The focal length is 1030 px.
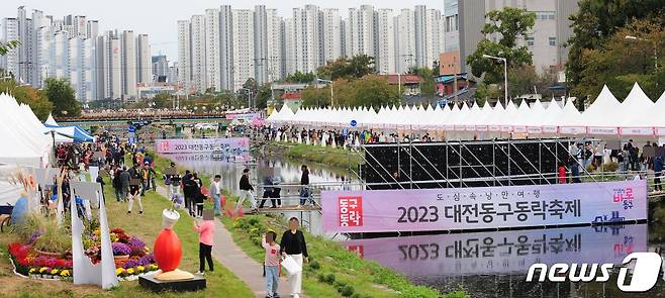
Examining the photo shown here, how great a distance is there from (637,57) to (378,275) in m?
40.8

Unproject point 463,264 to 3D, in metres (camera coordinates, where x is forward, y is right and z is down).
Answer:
(28.69, 3.63, 3.20)

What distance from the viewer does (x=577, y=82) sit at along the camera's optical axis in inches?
2928

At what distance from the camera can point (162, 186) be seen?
4944 cm

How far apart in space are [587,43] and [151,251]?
183 feet

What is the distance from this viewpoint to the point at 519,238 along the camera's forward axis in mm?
32719

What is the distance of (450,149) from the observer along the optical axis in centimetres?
3625

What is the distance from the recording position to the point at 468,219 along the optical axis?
33.8 metres

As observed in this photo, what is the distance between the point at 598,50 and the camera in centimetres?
6812

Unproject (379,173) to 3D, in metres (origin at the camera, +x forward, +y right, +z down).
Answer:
(35.62, 1.62, 0.84)

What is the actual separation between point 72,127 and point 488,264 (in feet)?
94.7

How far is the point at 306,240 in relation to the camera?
2897 centimetres

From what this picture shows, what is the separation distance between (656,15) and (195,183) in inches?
1689

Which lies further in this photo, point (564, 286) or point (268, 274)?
point (564, 286)

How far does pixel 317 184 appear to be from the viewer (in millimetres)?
36562

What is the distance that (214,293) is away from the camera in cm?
1864

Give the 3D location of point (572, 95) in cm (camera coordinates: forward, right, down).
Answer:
(7569, 1758, -392)

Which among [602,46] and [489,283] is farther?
[602,46]

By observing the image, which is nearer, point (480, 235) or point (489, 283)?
point (489, 283)

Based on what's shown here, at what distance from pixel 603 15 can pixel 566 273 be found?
47870 mm

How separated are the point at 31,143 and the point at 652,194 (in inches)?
853

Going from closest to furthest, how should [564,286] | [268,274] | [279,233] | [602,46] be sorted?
[268,274] < [564,286] < [279,233] < [602,46]

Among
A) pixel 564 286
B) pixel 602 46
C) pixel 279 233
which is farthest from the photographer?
pixel 602 46
